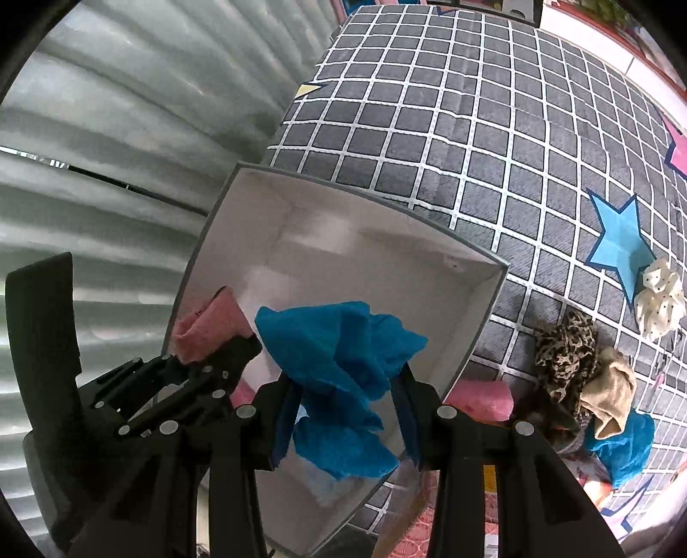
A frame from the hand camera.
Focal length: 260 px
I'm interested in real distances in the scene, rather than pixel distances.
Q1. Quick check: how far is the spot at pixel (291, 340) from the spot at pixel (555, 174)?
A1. Between the spot at pixel (291, 340) and the spot at pixel (555, 174), the distance is 27.8 cm.

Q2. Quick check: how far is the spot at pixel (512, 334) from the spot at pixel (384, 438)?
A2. A string stretched from the spot at pixel (512, 334) to the spot at pixel (384, 438) would measure 14.7 cm.

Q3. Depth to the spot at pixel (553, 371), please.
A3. The spot at pixel (553, 371) lies at roughly 14.5 cm from the camera.

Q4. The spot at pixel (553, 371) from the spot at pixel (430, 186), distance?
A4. The vector from the spot at pixel (553, 371) to the spot at pixel (430, 186) has a length of 19.0 cm.

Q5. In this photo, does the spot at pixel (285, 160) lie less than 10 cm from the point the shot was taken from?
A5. Nope.

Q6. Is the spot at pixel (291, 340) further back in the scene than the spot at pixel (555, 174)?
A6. Nope.

